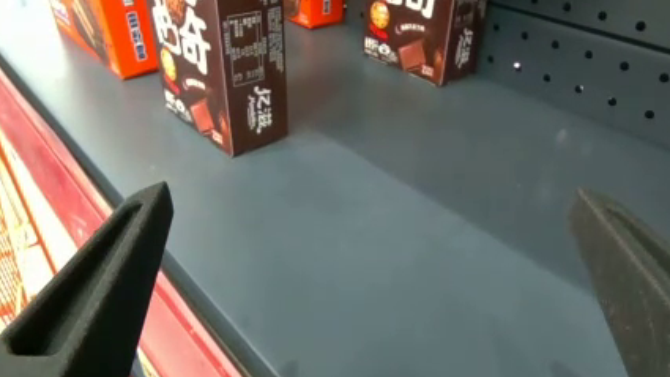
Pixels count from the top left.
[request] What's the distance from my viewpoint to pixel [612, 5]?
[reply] 391 mm
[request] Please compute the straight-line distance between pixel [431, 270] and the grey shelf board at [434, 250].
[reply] 16 mm
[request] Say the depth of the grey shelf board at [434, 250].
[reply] 277 mm
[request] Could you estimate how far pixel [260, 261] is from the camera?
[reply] 275 mm
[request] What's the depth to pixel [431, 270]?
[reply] 265 mm
